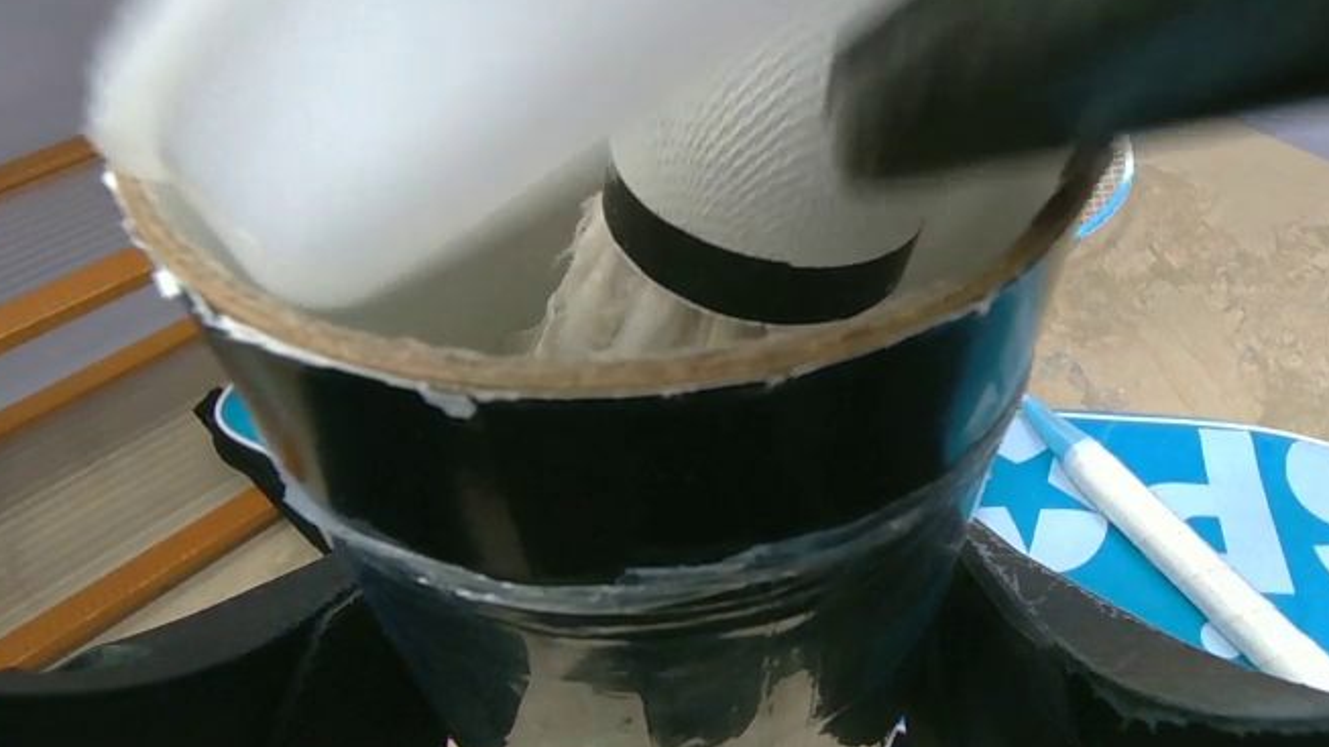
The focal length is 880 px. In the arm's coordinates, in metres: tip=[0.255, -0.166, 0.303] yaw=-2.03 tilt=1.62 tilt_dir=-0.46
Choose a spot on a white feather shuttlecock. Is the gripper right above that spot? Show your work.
White feather shuttlecock: pixel (729, 249)
Spot straight below the gripper: below the picture
Offset right in the picture ≈ 0.009 m
Offset up in the picture ≈ -0.026 m, after correcting for the viewing angle (in raw pixels, the point is above the landing spot)
Picture right, in the arm's axes = (cos(yaw), sin(yaw)) = (cos(-2.03), sin(-2.03)) = (-0.443, -0.896)
Picture up, in the arm's axes = (-sin(yaw), cos(yaw)) = (0.896, -0.443)
Move = offset right × picture right + offset up × picture up = 0.009 × (-0.443, -0.896) + (-0.026) × (0.896, -0.443) = (-0.027, 0.003) m
New position = tip + move = (0.255, -0.166) + (-0.027, 0.003) = (0.228, -0.163) m
Length of the move = √((-0.027)² + 0.003²) = 0.027 m
Lined up (within 0.02 m)? 0.027 ≥ 0.02, so no
